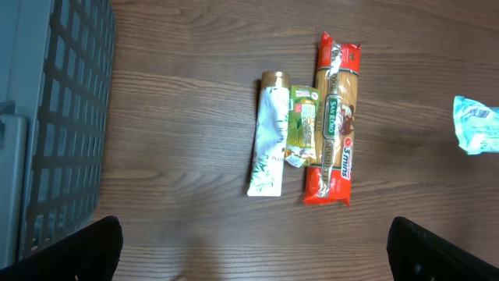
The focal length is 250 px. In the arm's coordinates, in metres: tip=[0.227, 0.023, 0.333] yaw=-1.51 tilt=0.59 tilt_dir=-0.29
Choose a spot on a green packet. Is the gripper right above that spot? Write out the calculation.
Green packet: at (300, 156)
Spot straight below the gripper: (203, 179)
Error right in the image ≈ 0.158 m
Error up in the image ≈ 0.039 m
Image right, in the arm's axes = (cos(yaw), sin(yaw)) = (cos(-1.51), sin(-1.51)) = (0.061, -0.998)
Image up, in the arm's axes = (-sin(yaw), cos(yaw)) = (0.998, 0.061)
Move = error right × image right + error up × image up = 0.158 × (0.061, -0.998) + 0.039 × (0.998, 0.061) = (0.049, -0.155) m
Goal = tip + move = (0.227, 0.023) + (0.049, -0.155) = (0.276, -0.132) m
Distance to move = √(0.049² + (-0.155)²) = 0.163 m
Lined up (within 0.02 m)? 0.163 ≥ 0.02, so no
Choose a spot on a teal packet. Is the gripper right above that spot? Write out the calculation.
Teal packet: at (475, 116)
Spot straight below the gripper: (203, 179)
Error right in the image ≈ 0.343 m
Error up in the image ≈ 0.091 m
Image right, in the arm's axes = (cos(yaw), sin(yaw)) = (cos(-1.51), sin(-1.51)) = (0.061, -0.998)
Image up, in the arm's axes = (-sin(yaw), cos(yaw)) = (0.998, 0.061)
Move = error right × image right + error up × image up = 0.343 × (0.061, -0.998) + 0.091 × (0.998, 0.061) = (0.112, -0.337) m
Goal = tip + move = (0.227, 0.023) + (0.112, -0.337) = (0.339, -0.314) m
Distance to move = √(0.112² + (-0.337)²) = 0.355 m
Lined up (within 0.02 m)? 0.355 ≥ 0.02, so no
